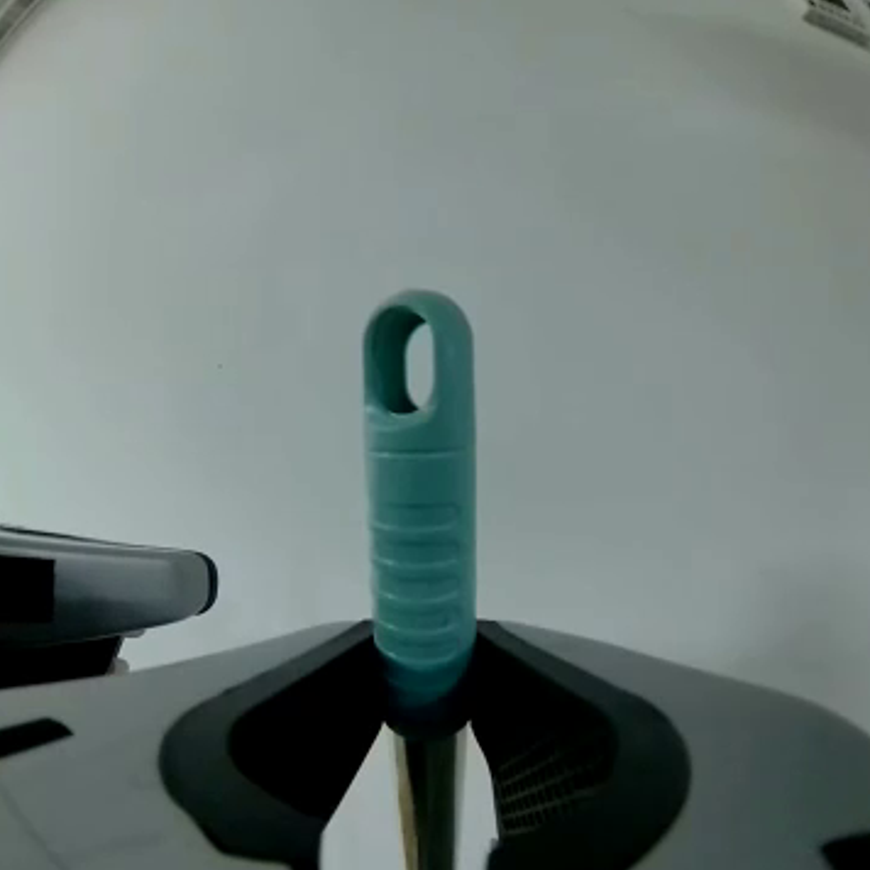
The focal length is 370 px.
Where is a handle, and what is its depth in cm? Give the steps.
Position in the image: (419, 445)
Opposite edges: (369, 505), (472, 503)
Span in the image = √((472 − 369)² + (505 − 503)²) = 103 px
Physical span ≈ 2.2 cm
Depth = focal length × physical span ÷ span in the image = 370 × 2.2 ÷ 103 = 7.9 cm
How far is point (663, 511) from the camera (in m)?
0.19
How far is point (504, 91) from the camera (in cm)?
19.2
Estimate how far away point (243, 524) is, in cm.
23.6
